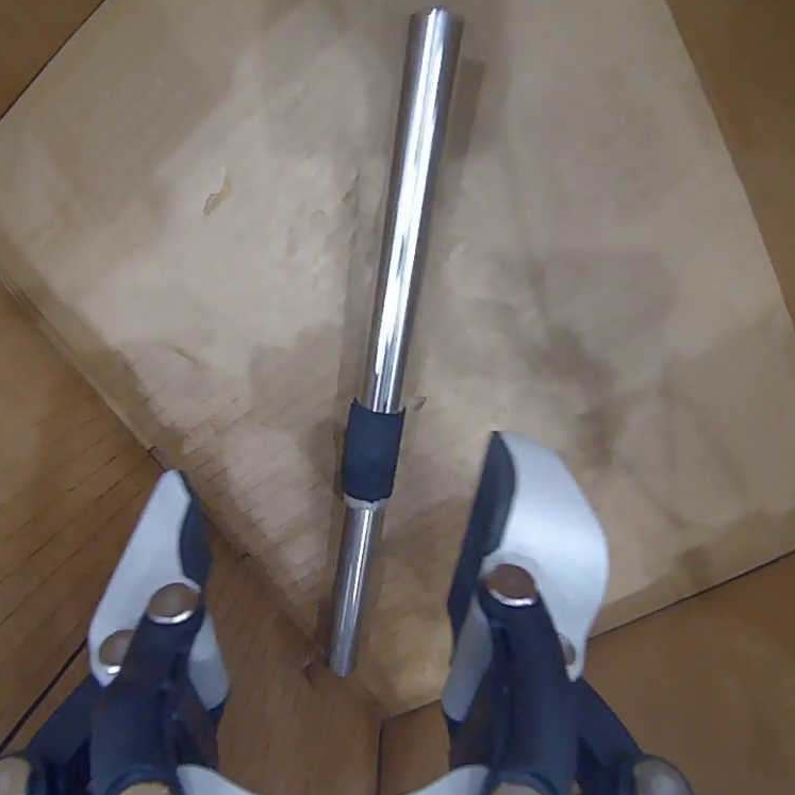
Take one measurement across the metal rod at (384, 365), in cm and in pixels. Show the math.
Real size ~ 22.6 cm
Endpoints: (336, 673), (440, 7)
Size in pixels = sqrt((440 - 336)**2 + (673 - 7)**2) = 674 px
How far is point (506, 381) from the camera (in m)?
0.183
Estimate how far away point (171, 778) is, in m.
0.061
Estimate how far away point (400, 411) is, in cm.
16.8
